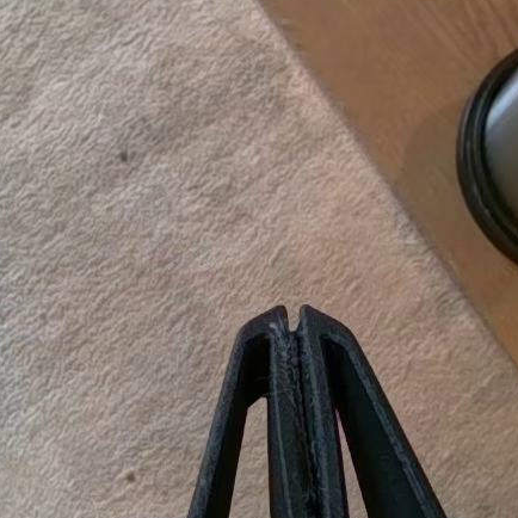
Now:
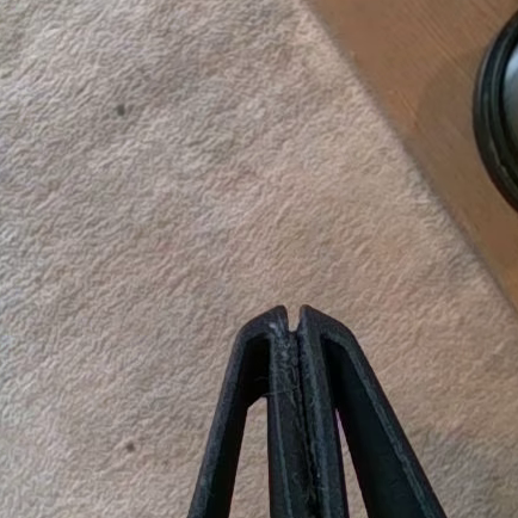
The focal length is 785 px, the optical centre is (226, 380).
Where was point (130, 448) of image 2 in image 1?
[131, 478]
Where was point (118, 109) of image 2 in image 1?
[121, 155]
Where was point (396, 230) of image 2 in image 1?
[386, 269]
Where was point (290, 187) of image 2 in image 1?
[284, 229]
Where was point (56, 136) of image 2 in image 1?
[62, 181]
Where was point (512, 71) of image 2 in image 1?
[492, 120]
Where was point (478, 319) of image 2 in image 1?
[465, 353]
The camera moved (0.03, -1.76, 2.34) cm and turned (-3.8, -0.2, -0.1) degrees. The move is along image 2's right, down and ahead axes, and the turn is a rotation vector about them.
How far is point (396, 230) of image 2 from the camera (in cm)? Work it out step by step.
Same point in image 1: (386, 269)
Lens distortion: small
Without the rotation = (386, 269) rotated by (3.8, 0.2, 0.1) degrees = (391, 215)
Shift in y = 215 - 230 = -15 px
Pixels from centre = 215 - 380 = -165 px
Depth = (focal length * move down - pixels from centre * move ahead) / shift = (785 * (-1.76) - (-165) * 2.34) / (-15) = (-1381.6 - (-386.1)) / (-15) = -995.5 / (-15) = 66.4 cm
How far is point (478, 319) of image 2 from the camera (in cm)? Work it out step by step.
Same point in image 1: (465, 353)
Lens distortion: small
Without the rotation = (465, 353) rotated by (3.8, 0.2, 0.1) degrees = (469, 301)
Shift in y = 301 - 319 = -18 px
Pixels from centre = 301 - 380 = -79 px
Depth = (focal length * move down - pixels from centre * move ahead) / shift = (785 * (-1.76) - (-79) * 2.34) / (-18) = (-1381.6 - (-184.86)) / (-18) = -1196.74 / (-18) = 66.5 cm
